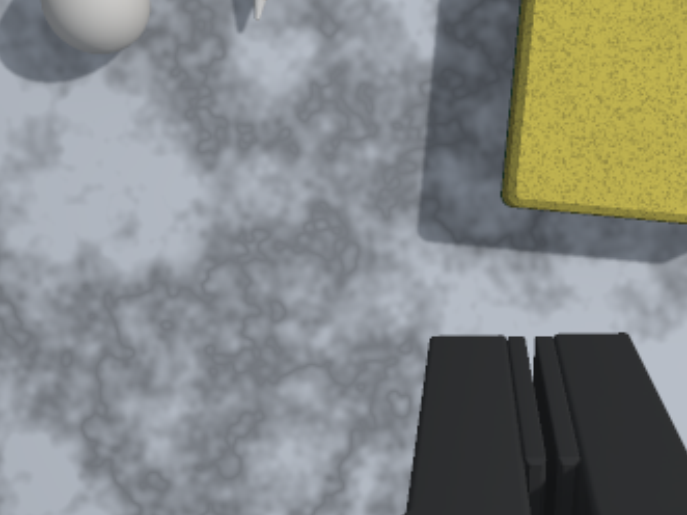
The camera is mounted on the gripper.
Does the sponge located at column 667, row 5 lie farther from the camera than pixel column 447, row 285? No.
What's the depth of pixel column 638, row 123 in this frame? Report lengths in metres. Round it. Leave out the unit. 0.22
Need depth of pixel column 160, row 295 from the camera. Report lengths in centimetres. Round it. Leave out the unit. 27
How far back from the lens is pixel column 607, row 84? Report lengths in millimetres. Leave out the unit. 225
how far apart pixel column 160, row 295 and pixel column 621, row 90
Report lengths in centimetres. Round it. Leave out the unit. 14
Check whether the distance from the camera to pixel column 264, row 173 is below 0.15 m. No.
